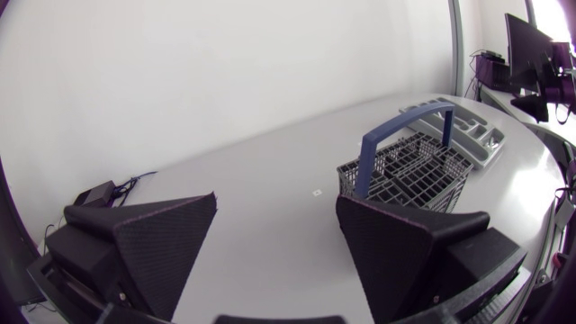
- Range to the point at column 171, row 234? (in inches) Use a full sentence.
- From where the picture was taken, the point at column 171, row 234 is about 2.5 inches away.
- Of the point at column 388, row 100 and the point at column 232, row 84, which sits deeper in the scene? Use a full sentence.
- Measured from the camera, the farther of the point at column 388, row 100 and the point at column 232, row 84 is the point at column 388, row 100.
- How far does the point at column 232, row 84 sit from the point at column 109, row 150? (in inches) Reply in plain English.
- Straight-line distance, the point at column 109, row 150 to the point at column 232, row 84: 21.9 inches.
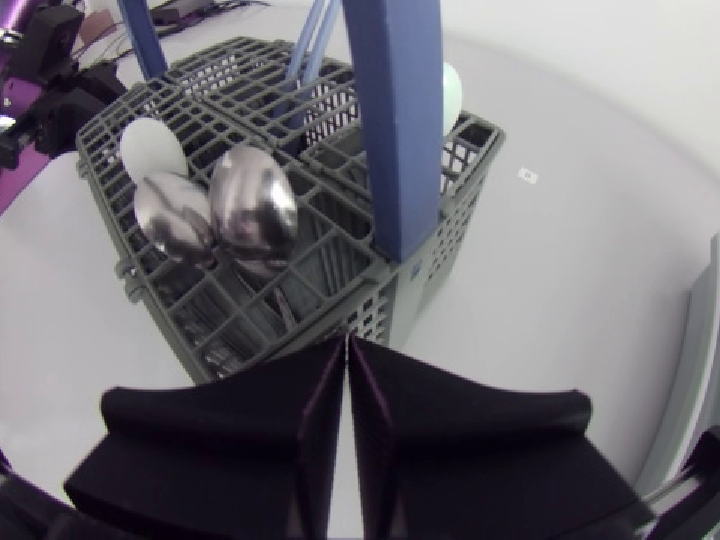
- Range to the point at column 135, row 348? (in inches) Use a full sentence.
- From where the picture was taken, the point at column 135, row 348 is about 8.2 inches away.
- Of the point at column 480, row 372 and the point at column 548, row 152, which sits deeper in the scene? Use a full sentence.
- Measured from the camera, the farther of the point at column 480, row 372 and the point at column 548, row 152 is the point at column 548, row 152.
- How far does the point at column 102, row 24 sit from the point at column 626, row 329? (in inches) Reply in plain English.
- Straight-line distance, the point at column 626, row 329 to the point at column 102, row 24: 93.6 inches.
